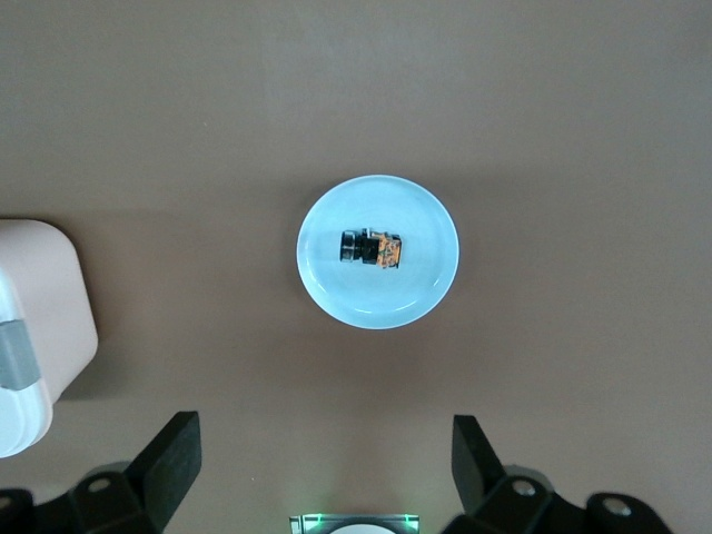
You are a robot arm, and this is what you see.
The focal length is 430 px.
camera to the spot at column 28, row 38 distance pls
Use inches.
Its depth is about 17.3 inches.

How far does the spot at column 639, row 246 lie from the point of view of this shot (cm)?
Close to 50.4 centimetres.

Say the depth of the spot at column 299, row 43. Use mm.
About 439 millimetres from the camera.

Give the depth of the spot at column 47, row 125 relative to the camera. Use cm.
I'd say 46.6 centimetres.

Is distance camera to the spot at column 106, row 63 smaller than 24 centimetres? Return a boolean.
False

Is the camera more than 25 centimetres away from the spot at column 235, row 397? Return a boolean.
True

